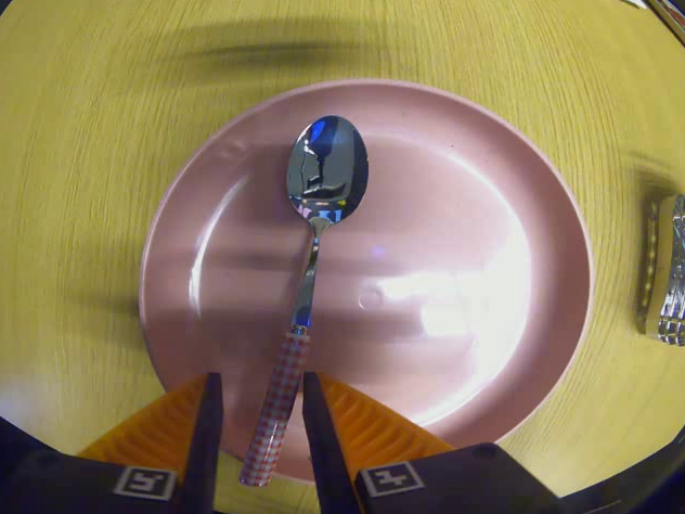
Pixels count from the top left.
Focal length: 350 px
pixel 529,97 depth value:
0.170 metres
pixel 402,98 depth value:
0.149 metres
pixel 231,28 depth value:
0.172 metres
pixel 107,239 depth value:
0.172 metres
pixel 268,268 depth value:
0.164 metres
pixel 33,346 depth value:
0.173 metres
